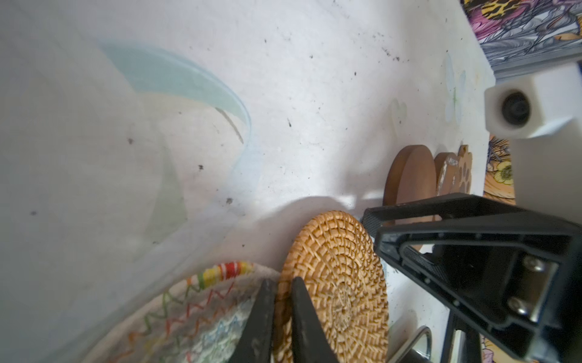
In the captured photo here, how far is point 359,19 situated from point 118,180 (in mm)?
168

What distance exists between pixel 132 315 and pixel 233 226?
0.045 meters

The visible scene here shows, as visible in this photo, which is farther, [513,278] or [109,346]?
[513,278]

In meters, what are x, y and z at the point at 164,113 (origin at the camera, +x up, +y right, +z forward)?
(0.021, -0.044, 0.075)

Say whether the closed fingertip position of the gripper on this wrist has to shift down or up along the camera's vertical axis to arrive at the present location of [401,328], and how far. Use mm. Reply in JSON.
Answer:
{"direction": "down", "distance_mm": 119}

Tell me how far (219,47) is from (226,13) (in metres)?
0.015

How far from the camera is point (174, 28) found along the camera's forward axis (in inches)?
2.97

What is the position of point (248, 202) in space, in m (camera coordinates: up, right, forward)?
(-0.012, -0.017, 0.099)

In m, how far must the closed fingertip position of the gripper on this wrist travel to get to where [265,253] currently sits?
0.021

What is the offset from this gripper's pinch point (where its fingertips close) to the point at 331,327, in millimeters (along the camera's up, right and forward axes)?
(-26, 27, 16)

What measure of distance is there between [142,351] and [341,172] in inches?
5.09

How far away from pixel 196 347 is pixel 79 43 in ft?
0.360

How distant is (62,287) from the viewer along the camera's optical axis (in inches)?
2.47

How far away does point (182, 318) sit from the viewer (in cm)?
8.0

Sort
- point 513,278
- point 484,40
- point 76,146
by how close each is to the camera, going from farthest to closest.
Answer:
point 484,40, point 513,278, point 76,146

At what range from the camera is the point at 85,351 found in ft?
0.222

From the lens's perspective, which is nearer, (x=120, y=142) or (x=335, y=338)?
(x=120, y=142)

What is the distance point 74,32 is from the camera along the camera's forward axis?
0.197 ft

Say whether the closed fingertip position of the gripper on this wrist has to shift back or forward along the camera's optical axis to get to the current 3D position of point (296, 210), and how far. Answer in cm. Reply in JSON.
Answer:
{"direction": "forward", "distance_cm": 2.5}

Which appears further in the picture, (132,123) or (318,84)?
(318,84)

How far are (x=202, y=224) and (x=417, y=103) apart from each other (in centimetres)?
24.2

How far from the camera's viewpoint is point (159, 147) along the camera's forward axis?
7.5cm

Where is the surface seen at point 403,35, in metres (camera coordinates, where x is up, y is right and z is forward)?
(0.120, 0.111, 0.188)

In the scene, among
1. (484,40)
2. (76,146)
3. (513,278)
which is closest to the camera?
(76,146)

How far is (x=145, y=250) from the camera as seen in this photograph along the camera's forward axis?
2.95 inches

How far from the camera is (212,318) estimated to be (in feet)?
0.289

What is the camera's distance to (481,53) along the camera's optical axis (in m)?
0.388
